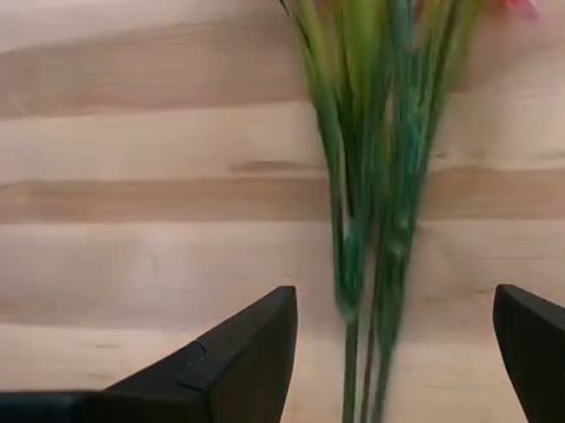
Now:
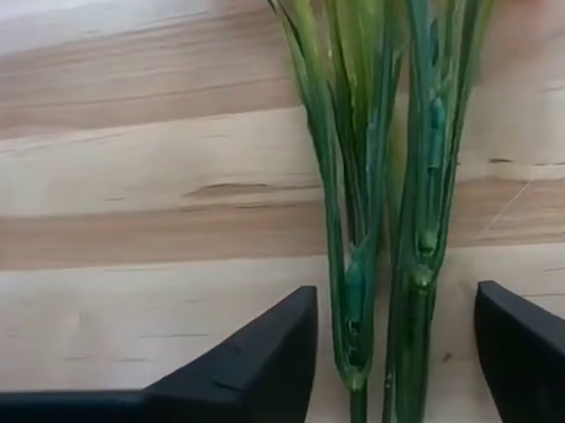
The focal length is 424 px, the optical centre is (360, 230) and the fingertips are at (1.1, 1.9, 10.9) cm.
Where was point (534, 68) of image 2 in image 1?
[511, 77]
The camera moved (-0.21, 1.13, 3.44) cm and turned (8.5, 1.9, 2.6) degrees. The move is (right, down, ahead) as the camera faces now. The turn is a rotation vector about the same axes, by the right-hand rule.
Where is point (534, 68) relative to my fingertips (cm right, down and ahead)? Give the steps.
In image 1: (511, 77)
Lens distortion: small
With the camera's turn undone = (511, 77) rotated by (-8.5, -1.9, -2.6) degrees = (484, 140)
Shift in y = 140 − 68 = 72 px
Pixels from centre = 140 − 230 = -90 px
Depth = (focal length × move down − pixels from centre × move ahead) / shift = (424 × 1.13 − (-90) × 3.44) / 72 = (479.12 − (-309.6)) / 72 = 788.72 / 72 = 11.0 cm
Right of the camera = (x − centre x) × depth / focal length = (534 − 360) × 11.0 / 424 = 4.5 cm
Down from the camera = (y − centre y) × depth / focal length = (68 − 230) × 11.0 / 424 = -4.2 cm
From the fingertips = (right, down, depth) − fingertips = (4.5, -4.2, 11.0) − (1.1, 1.9, 10.9) = (3.4, -6.1, 0.1) cm
Between the fingers? no
